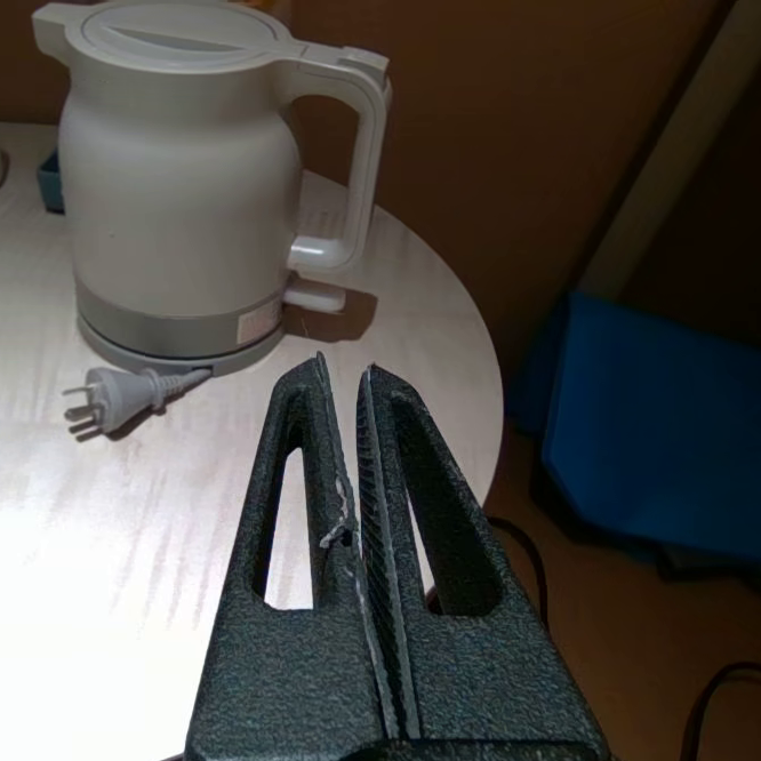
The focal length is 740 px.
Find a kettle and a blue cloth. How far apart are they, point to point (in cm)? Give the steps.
Kettle: pixel (192, 70), depth ≈ 33.0 cm
Blue cloth: pixel (670, 413), depth ≈ 73.5 cm
Offset in the image plane ≈ 44.9 cm
Depth offset = 73.5 - 33.0 = 40.5 cm
Straight-line distance = √(offset in the image plane² + depth offset²) = √(44.9² + 40.5²) = 60.5 cm
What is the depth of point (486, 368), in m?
0.461
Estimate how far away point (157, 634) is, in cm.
33.7
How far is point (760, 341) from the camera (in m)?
0.814
